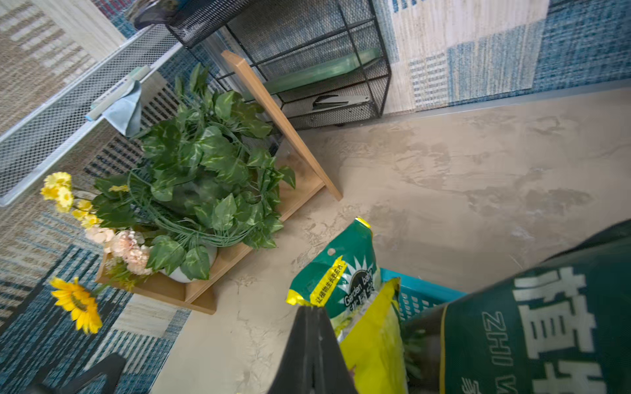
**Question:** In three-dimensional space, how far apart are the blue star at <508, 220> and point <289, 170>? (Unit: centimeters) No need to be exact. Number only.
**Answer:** no blue star in view

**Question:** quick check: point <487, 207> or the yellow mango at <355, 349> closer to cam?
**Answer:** not in view

**Question:** Compare the depth of the dark bag at <546, 324> and point <484, 230>; which is closer to the camera?
**Answer:** dark bag at <546, 324>

